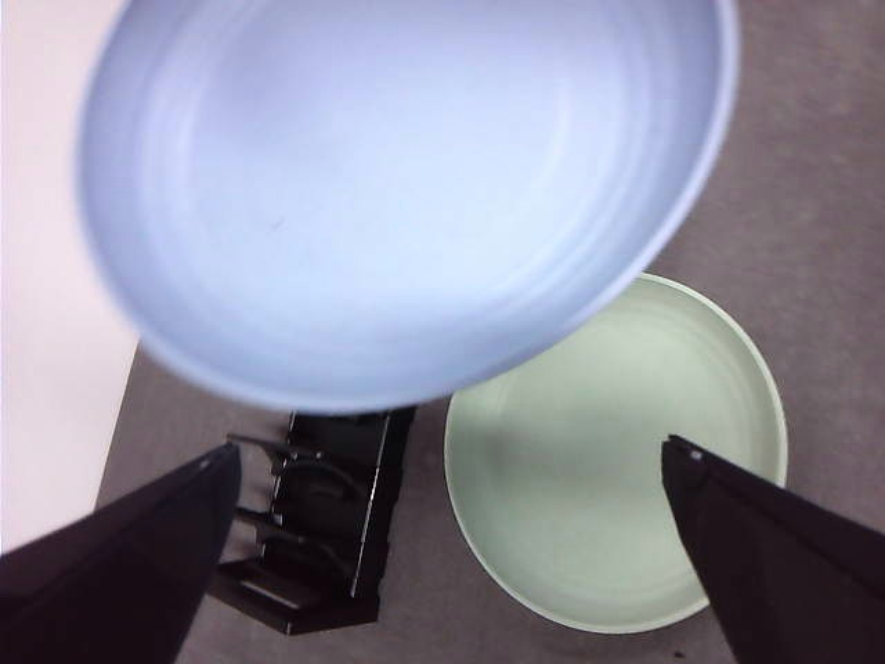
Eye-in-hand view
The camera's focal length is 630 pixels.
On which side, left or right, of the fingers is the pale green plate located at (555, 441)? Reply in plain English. Hmm, right.
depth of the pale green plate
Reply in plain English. Roughly 394 mm from the viewpoint.
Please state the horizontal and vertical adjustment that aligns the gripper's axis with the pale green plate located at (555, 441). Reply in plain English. Shift 64 mm right and 130 mm down.
